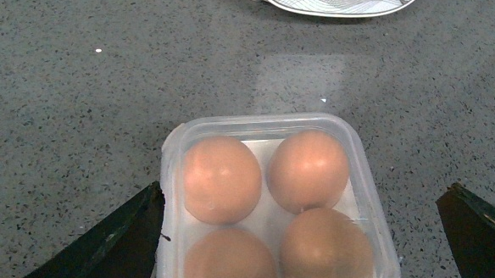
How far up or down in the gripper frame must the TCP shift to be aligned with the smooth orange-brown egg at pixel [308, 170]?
2.5 centimeters down
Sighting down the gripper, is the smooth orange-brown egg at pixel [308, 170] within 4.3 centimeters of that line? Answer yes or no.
yes
